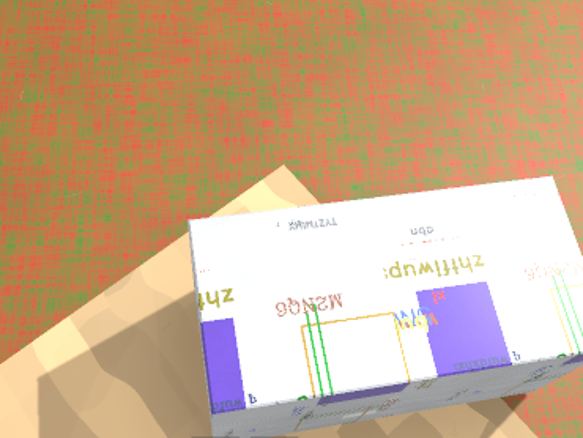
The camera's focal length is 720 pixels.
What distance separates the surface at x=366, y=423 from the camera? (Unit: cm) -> Around 31.9 centimetres
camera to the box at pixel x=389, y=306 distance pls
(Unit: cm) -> Around 25.8 centimetres
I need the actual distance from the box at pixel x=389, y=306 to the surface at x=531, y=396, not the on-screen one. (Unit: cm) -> Around 11.7 centimetres
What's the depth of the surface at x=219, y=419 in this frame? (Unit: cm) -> Around 25.0 centimetres
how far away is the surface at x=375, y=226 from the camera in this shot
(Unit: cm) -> Around 27.1 centimetres
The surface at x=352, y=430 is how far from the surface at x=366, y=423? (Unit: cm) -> Around 0.7 centimetres
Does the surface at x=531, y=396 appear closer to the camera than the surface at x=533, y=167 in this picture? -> Yes
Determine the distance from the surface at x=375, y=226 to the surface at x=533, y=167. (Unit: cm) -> Around 15.3 centimetres
